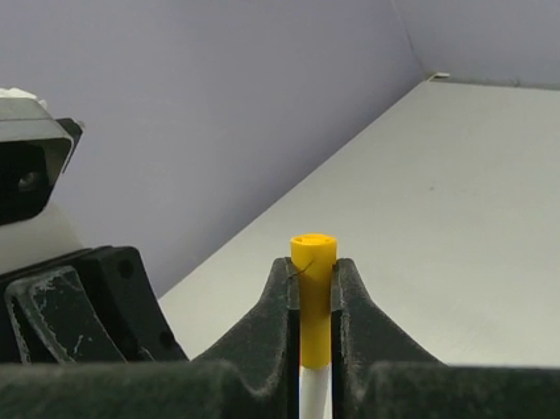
Q1. Need the farther of the point at (476,156) and the point at (149,174) from the camera.
A1. point at (149,174)

Q2. In this image, which is closer: the point at (229,307) or the point at (381,137)?
A2. point at (229,307)

Q3. How far off is the point at (410,144) from whoever took this picture in centimetres?
A3. 72.0

Q4. Report the depth value at the point at (298,179). I need it in centimetres.
A4. 83.4

Q5. How far away does the point at (543,106) sit from the point where this was shot in centimetres?
A5. 63.0

Q6. Please estimate how far the point at (149,174) lies from the point at (229,307). I need it in centimetres.
A6. 22.5

